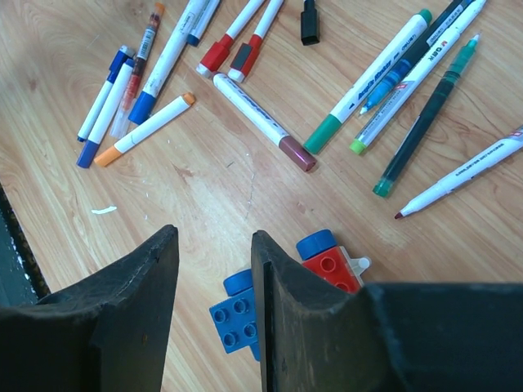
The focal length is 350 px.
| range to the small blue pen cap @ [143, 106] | 13.1 inches. |
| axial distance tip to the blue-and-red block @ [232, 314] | 0.2 inches. |
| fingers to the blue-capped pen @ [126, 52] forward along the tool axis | 10.1 inches. |
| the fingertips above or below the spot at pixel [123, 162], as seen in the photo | Below. |
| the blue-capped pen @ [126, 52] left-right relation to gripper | Left. |
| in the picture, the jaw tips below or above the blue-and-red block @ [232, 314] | Above. |
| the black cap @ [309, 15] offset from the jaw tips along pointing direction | 7.8 inches. |
